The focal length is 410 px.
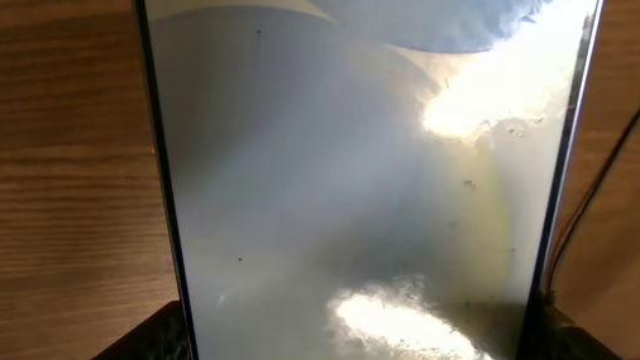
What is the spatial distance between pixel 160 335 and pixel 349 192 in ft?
0.150

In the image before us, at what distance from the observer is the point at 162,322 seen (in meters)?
0.083

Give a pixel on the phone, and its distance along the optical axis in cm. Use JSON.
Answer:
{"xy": [353, 180], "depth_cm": 7.7}

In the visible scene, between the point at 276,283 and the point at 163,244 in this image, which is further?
the point at 163,244

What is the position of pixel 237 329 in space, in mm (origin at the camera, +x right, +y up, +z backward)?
(-18, -32, -89)

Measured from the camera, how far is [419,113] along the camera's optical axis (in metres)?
0.072

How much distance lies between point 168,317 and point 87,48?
171mm

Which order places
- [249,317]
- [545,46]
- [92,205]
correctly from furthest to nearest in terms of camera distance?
[92,205], [249,317], [545,46]

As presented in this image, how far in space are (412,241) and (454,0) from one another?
44 mm

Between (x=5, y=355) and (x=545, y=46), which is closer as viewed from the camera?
(x=545, y=46)

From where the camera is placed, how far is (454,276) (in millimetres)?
83

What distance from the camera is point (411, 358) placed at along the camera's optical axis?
0.090 m

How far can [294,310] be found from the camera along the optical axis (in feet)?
0.286

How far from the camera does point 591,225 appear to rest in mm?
354

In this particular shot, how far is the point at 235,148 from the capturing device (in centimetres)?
7.5

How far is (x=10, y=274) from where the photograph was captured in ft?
0.768

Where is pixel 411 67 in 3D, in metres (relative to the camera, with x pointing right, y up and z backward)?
(0.016, 0.019, -0.069)
